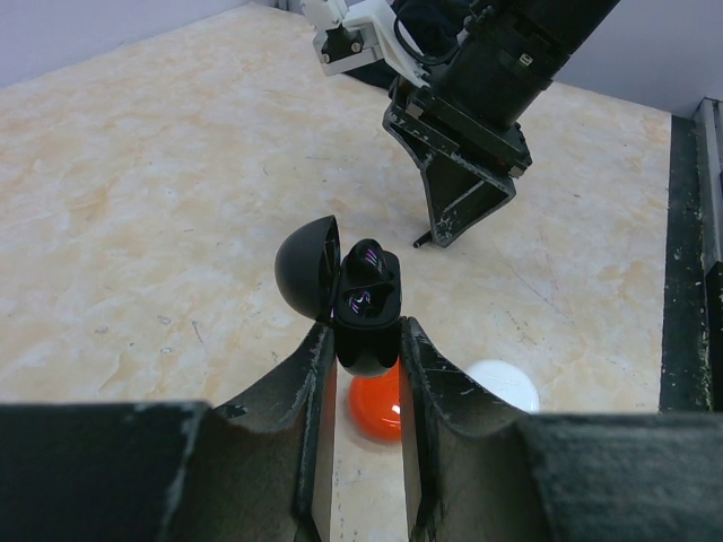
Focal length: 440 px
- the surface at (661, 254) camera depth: 0.383 m
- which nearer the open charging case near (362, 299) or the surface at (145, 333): The open charging case near (362, 299)
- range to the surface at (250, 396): 0.082 m
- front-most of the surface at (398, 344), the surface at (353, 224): The surface at (398, 344)
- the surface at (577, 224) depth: 0.405 m
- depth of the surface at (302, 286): 0.124 m
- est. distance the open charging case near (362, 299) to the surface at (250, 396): 0.056 m
